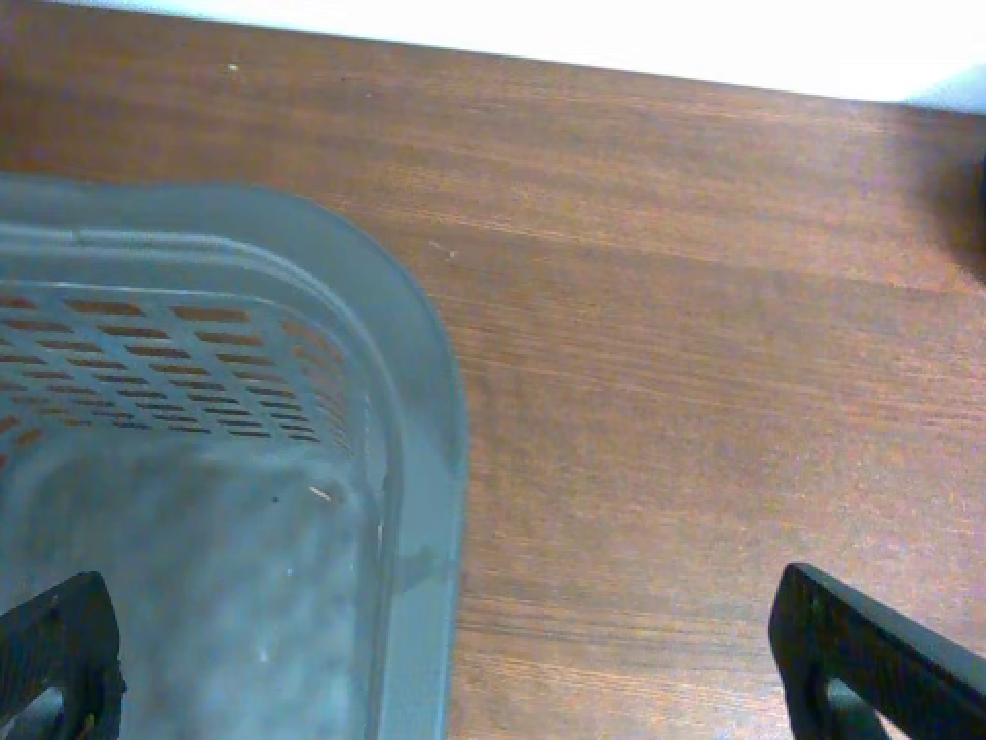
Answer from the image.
range to the grey basket at pixel 385,412 from gripper tips - 3.1 inches
